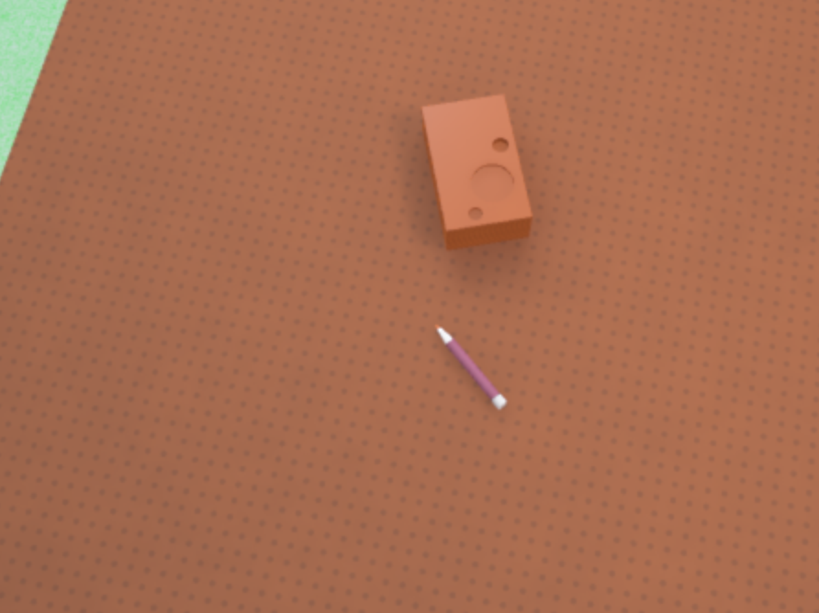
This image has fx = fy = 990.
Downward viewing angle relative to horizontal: 68°
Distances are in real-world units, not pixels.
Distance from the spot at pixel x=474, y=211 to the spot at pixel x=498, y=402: 171 millimetres
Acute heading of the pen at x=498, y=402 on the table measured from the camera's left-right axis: 53°
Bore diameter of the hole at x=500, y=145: 15 millimetres
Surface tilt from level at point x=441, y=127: 0°
